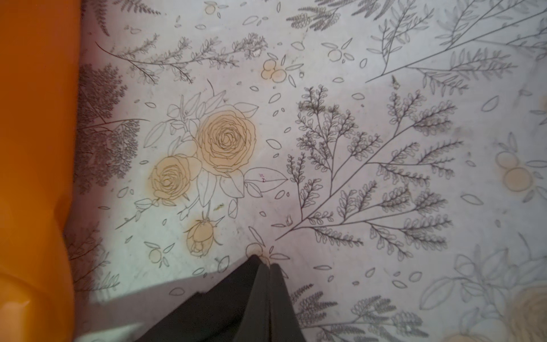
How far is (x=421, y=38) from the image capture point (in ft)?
0.38

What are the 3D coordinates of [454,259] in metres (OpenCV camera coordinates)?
(0.092, 0.044, 0.095)

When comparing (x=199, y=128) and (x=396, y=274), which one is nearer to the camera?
(x=396, y=274)

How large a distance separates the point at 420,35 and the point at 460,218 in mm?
101

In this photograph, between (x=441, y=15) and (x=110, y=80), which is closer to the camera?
(x=441, y=15)

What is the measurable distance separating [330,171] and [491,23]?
125 mm

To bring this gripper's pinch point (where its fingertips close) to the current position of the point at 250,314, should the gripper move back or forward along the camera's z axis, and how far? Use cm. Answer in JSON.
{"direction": "back", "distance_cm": 3.0}

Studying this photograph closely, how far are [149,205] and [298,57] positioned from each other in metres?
0.13

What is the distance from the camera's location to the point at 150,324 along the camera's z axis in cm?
10.9

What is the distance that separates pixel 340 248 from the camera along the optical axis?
0.10 metres

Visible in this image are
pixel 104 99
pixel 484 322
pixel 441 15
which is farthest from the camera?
pixel 104 99

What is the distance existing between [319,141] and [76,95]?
0.543ft

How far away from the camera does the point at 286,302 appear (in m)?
0.07

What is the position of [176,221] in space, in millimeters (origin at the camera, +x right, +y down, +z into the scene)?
(-57, 31, 116)

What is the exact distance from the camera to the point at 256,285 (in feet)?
0.26

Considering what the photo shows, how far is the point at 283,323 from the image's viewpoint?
60 millimetres

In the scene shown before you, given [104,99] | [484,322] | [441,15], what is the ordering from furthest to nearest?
[104,99]
[441,15]
[484,322]

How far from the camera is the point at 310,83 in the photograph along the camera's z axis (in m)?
0.12

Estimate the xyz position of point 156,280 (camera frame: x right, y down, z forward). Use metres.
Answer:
(-0.067, 0.062, 0.112)

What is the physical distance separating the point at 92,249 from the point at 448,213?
8.14 inches

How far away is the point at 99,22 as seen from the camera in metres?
0.15

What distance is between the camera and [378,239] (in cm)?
10.1

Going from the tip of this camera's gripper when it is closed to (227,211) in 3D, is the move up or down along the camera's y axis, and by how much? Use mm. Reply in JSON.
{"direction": "up", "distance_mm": 26}

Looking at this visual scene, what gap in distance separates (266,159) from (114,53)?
13.9cm

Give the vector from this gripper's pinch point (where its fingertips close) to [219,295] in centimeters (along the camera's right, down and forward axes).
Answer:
(-2.7, 1.6, 1.1)

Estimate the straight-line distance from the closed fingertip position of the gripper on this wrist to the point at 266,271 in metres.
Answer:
0.01

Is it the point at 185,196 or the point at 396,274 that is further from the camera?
the point at 185,196
